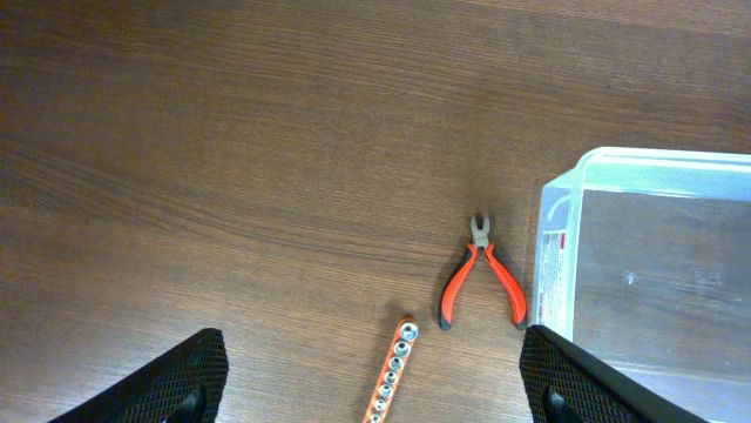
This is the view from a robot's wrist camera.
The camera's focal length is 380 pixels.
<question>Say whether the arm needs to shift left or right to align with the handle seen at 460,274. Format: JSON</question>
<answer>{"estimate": "right"}</answer>
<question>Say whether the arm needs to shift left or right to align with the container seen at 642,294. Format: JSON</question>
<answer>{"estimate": "right"}</answer>
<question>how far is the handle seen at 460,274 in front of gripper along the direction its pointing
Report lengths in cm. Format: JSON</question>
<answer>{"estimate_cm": 21.8}</answer>
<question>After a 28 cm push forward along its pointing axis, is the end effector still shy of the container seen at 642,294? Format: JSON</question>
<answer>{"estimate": false}</answer>
